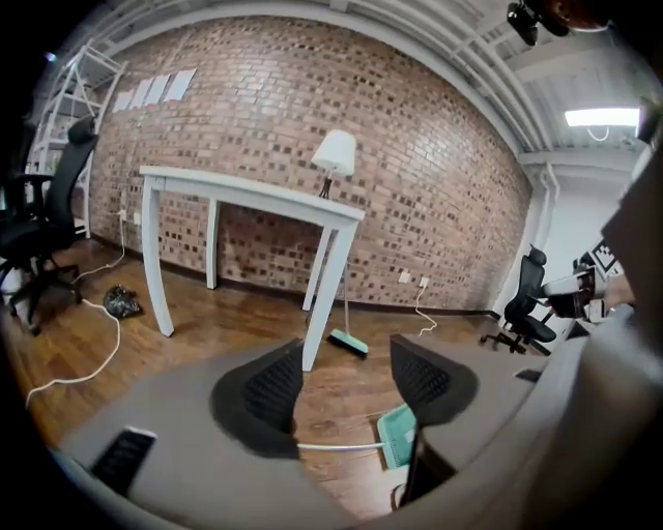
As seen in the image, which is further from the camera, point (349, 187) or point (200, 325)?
point (349, 187)

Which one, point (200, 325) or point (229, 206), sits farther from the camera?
point (229, 206)

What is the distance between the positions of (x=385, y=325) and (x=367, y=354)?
393 mm

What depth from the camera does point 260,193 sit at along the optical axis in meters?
0.37

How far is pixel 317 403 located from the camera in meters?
0.49

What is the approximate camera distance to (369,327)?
1077mm

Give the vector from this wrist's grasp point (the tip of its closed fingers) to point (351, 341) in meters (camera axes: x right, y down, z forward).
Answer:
(0.068, 0.375, 0.676)

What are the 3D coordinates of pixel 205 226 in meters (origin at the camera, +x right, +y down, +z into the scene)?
(-0.855, -0.233, 0.819)

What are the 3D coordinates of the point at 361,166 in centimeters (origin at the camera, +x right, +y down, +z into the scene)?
(15.0, -61.8, 90.4)

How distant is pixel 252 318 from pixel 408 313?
1.32 meters

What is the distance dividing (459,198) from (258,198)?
4.984 ft

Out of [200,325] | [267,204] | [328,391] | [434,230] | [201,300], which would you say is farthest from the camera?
[434,230]

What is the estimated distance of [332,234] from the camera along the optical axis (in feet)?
3.35

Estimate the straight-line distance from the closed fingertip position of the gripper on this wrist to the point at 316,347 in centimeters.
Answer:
57.6

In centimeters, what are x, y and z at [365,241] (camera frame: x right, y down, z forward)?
(19.4, -14.4, 108.1)

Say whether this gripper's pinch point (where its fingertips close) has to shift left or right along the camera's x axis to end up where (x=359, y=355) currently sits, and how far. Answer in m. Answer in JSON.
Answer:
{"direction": "right", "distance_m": 0.118}

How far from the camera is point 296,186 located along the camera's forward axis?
0.88 meters

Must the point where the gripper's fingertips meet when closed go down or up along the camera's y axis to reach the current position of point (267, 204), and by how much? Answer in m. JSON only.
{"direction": "up", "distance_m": 0.212}

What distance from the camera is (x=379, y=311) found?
1.31 m

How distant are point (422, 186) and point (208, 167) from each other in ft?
4.79

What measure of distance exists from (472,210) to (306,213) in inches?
63.46

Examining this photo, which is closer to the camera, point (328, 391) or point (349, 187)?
point (328, 391)

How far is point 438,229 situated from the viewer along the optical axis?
116.5 cm

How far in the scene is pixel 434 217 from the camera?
3.680 feet

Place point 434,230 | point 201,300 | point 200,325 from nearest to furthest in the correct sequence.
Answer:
1. point 200,325
2. point 201,300
3. point 434,230

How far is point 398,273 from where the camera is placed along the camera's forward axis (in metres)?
1.22

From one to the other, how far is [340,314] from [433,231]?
101.0cm
